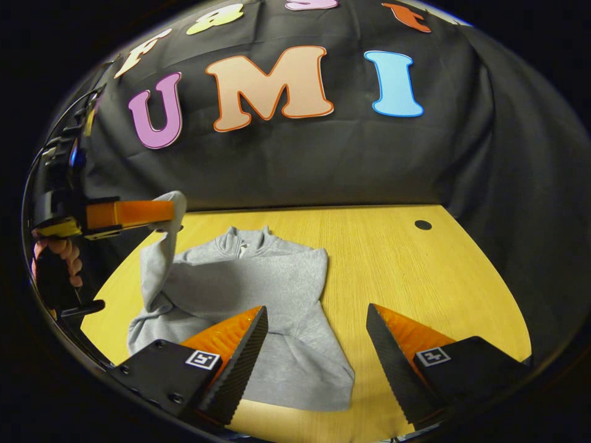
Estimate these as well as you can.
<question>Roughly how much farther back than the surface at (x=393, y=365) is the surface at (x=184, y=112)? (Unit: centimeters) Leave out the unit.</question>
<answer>43</answer>
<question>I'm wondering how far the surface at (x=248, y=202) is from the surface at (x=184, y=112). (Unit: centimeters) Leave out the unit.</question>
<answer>46</answer>
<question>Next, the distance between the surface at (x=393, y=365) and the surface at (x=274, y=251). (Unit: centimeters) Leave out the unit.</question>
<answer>39</answer>
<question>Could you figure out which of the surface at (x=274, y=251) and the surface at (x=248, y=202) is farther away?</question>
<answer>surface at (x=248, y=202)</answer>
